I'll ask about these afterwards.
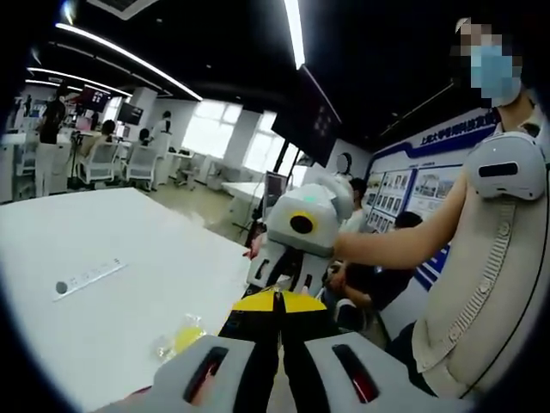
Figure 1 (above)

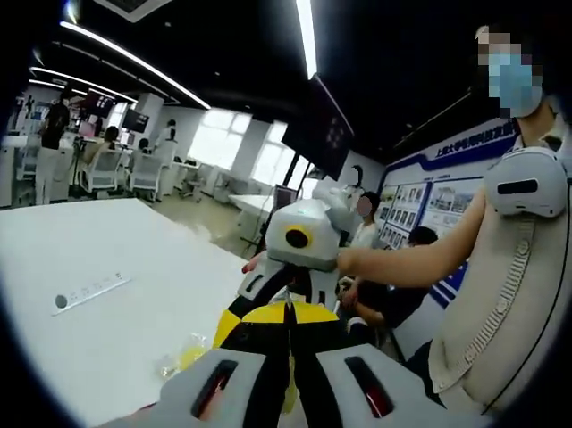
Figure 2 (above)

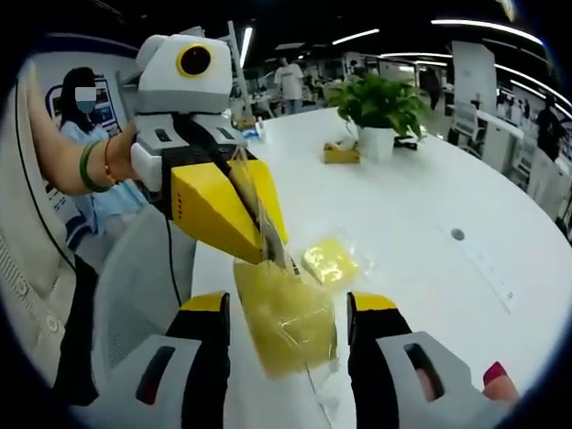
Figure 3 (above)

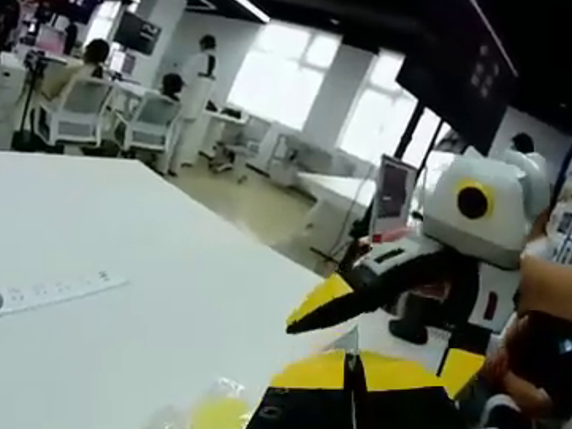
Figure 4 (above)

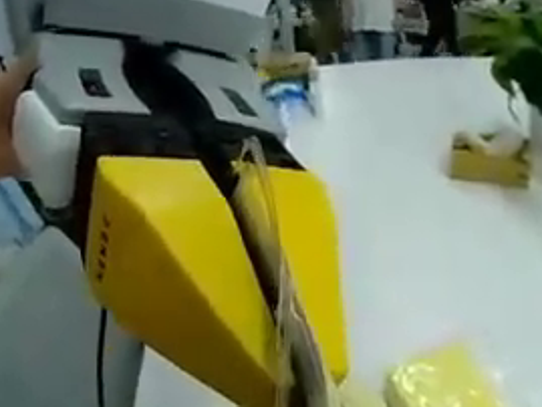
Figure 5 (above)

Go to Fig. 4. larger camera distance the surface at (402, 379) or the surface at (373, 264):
The surface at (373, 264)
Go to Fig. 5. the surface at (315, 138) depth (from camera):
93 centimetres
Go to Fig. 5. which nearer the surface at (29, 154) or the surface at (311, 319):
The surface at (311, 319)
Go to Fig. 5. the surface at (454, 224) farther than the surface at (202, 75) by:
41 centimetres
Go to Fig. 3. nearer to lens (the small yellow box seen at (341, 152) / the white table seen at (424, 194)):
The white table
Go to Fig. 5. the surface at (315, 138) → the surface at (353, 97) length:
34 centimetres
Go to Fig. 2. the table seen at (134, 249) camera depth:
47 centimetres
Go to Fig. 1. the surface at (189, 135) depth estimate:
487 centimetres
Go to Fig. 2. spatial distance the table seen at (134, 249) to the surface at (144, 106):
643 centimetres
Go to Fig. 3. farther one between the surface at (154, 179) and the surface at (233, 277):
The surface at (233, 277)
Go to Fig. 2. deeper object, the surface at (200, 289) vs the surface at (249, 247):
The surface at (249, 247)
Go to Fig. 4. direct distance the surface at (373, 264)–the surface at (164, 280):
46 centimetres
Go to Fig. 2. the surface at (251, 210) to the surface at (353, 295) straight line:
148 centimetres
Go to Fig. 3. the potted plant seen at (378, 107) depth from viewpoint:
51 centimetres
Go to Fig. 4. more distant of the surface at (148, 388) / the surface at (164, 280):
The surface at (164, 280)
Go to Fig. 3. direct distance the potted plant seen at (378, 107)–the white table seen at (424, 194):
31 centimetres
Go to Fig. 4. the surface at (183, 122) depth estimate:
343 centimetres
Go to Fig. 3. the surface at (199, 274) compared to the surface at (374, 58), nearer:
The surface at (199, 274)
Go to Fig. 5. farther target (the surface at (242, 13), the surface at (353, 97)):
The surface at (353, 97)
